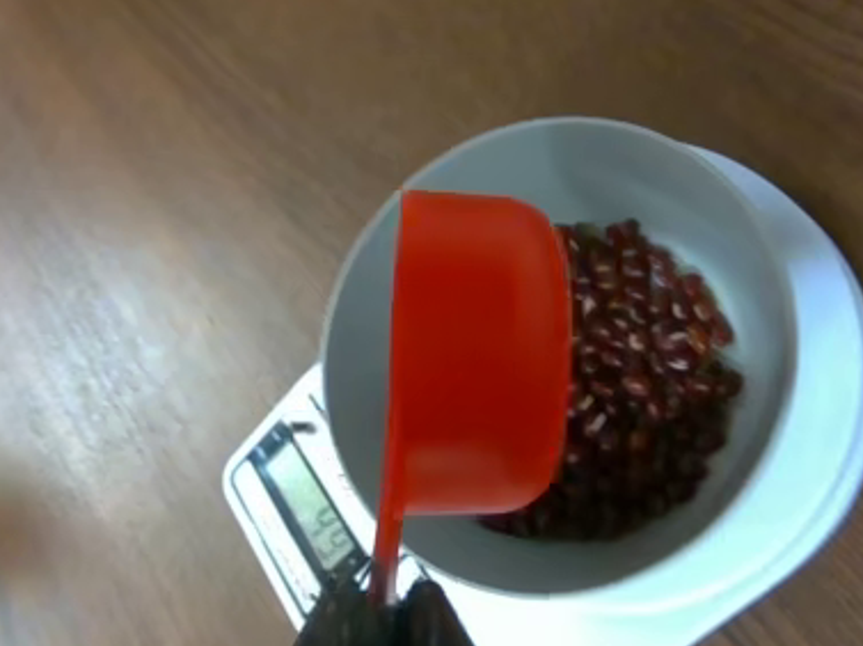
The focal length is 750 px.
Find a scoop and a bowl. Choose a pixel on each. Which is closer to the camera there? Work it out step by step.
Scoop: pixel (481, 287), depth ≈ 10.3 cm
Bowl: pixel (598, 172), depth ≈ 20.1 cm
Compare the depths: 10.3 < 20.1
Closer: scoop
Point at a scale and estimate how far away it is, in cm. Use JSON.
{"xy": [303, 516], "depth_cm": 28.5}
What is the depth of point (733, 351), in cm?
19.7
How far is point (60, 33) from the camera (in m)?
0.46
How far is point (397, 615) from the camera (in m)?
0.08
